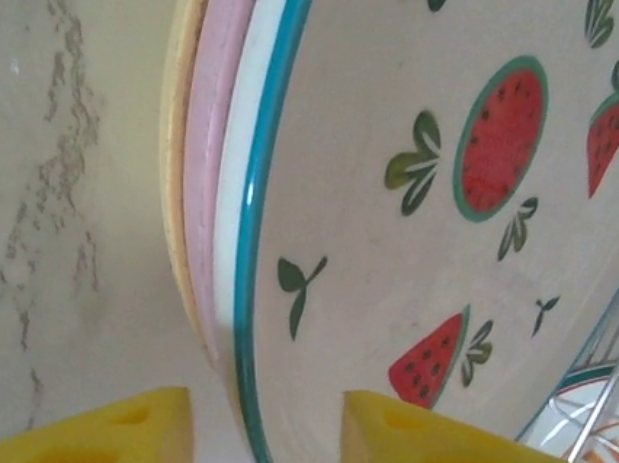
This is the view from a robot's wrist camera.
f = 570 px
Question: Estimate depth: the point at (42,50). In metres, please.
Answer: 0.098

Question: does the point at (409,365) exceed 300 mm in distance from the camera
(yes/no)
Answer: No

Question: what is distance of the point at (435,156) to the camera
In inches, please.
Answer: 4.7

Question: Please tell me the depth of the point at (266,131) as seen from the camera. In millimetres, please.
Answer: 67

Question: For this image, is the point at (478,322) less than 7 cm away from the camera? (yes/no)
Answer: No

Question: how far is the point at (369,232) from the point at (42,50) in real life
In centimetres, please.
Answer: 6.9

